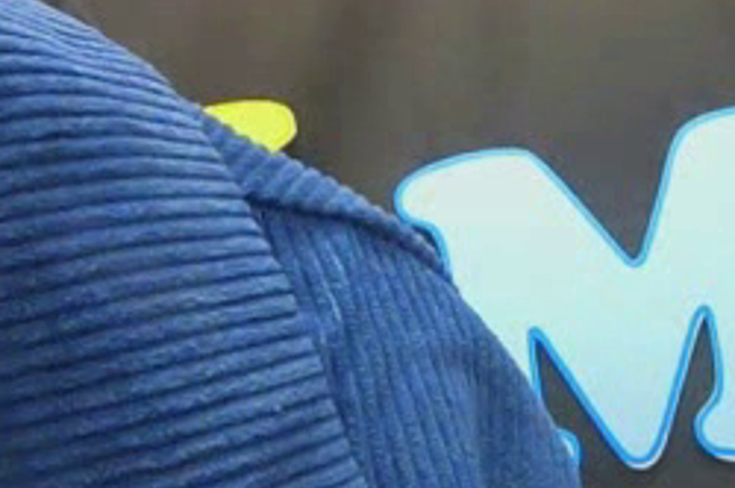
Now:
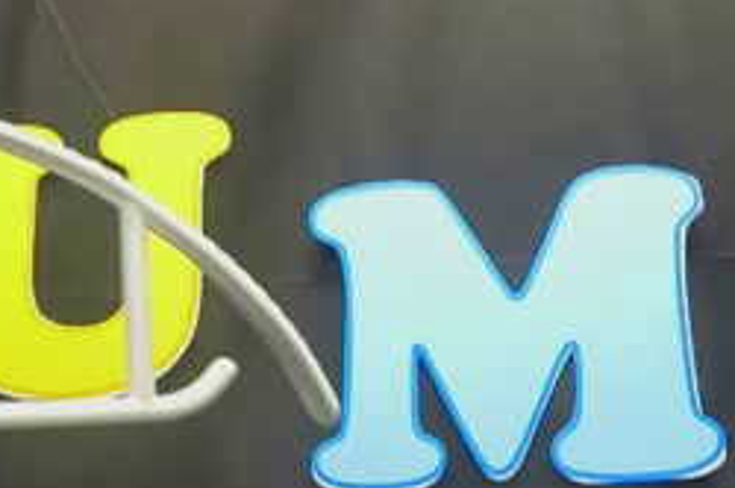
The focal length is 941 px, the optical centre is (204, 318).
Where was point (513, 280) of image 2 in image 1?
[628, 245]
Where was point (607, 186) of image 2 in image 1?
[713, 132]
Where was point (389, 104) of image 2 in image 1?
[463, 69]
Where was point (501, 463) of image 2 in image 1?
[641, 448]
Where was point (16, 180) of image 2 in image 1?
hidden
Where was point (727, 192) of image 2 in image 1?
out of view
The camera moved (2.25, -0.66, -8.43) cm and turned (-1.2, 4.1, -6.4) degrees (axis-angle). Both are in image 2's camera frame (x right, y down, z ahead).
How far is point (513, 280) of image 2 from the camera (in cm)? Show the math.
In image 1: (628, 245)
Lens distortion: too large to triangulate
Estimated depth ≈ 80.4 cm
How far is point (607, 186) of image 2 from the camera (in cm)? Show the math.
In image 1: (713, 132)
Lens distortion: too large to triangulate
Estimated depth ≈ 79.4 cm
